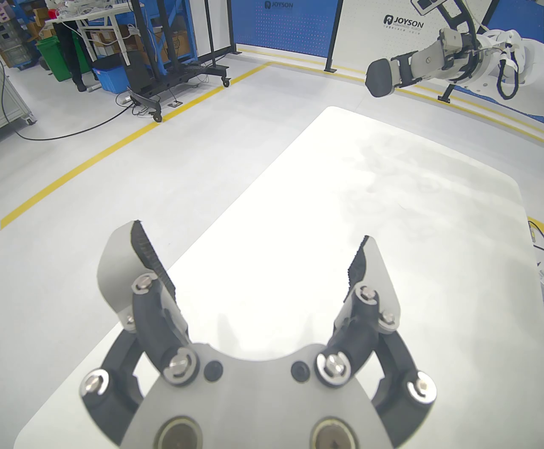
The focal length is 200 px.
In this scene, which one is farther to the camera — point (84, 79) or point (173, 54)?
point (84, 79)

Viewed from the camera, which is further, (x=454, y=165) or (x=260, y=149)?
(x=260, y=149)

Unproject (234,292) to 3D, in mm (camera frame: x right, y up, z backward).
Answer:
(-37, -96, -301)

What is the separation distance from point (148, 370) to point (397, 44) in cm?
328.8

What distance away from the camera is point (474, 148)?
163.5cm

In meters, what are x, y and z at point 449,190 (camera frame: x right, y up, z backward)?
(0.450, 0.089, -0.459)

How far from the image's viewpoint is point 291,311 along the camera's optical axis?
289 millimetres

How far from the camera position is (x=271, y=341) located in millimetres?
265

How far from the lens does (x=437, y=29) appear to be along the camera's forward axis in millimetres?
1760

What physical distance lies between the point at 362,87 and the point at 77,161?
9.828ft

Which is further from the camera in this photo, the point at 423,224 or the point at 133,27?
the point at 133,27

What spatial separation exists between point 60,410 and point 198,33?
360.1cm

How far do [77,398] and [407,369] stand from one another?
0.339 metres

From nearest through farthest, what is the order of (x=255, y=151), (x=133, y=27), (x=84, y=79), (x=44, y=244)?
(x=44, y=244)
(x=255, y=151)
(x=133, y=27)
(x=84, y=79)

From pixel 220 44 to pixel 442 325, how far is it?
3.965m

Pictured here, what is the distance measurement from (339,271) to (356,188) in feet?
0.701

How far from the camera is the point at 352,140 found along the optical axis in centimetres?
55.6

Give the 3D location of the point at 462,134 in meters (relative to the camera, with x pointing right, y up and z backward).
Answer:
(1.906, 0.885, -1.766)

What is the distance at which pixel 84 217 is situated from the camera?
1.162 m

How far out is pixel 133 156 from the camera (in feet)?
4.963

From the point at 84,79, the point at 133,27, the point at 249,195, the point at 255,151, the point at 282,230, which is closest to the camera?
the point at 282,230

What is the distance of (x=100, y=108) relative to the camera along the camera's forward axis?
198.9 cm

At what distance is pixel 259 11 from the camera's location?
2547 millimetres
